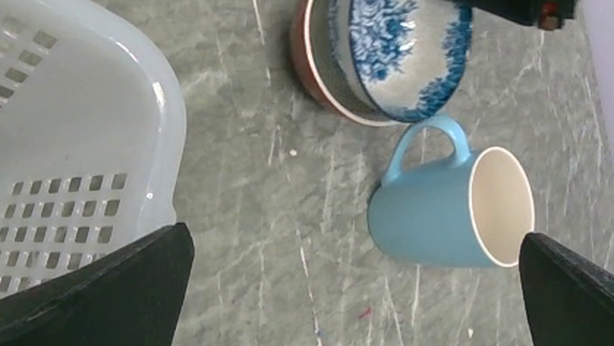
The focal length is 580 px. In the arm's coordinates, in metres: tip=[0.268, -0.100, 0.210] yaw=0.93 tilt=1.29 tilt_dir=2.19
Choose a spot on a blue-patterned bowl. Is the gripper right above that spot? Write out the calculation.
Blue-patterned bowl: pixel (399, 40)
Where the gripper would land: (74, 282)
Error right in the image: about 0.161 m
Error up in the image: about 0.172 m
Image right, in the arm's axes = (cos(yaw), sin(yaw)) = (cos(0.93), sin(0.93)) = (0.598, 0.802)
Image up, in the arm's axes = (-sin(yaw), cos(yaw)) = (-0.802, 0.598)
Move = error right * image right + error up * image up = 0.161 * (0.598, 0.802) + 0.172 * (-0.802, 0.598) = (-0.042, 0.232) m
New position = tip + move = (0.268, -0.100) + (-0.042, 0.232) = (0.226, 0.132) m
Length of the move = sqrt((-0.042)^2 + 0.232^2) = 0.236 m
Lined up (within 0.02 m)? 0.236 >= 0.02, so no
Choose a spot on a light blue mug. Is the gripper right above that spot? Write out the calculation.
Light blue mug: pixel (460, 208)
Where the gripper would land: (74, 282)
Error right in the image: about 0.193 m
Error up in the image: about 0.055 m
Image right, in the arm's axes = (cos(yaw), sin(yaw)) = (cos(0.93), sin(0.93)) = (0.598, 0.802)
Image up, in the arm's axes = (-sin(yaw), cos(yaw)) = (-0.802, 0.598)
Move = error right * image right + error up * image up = 0.193 * (0.598, 0.802) + 0.055 * (-0.802, 0.598) = (0.071, 0.188) m
New position = tip + move = (0.268, -0.100) + (0.071, 0.188) = (0.339, 0.088) m
Length of the move = sqrt(0.071^2 + 0.188^2) = 0.201 m
Lined up (within 0.02 m)? 0.201 >= 0.02, so no
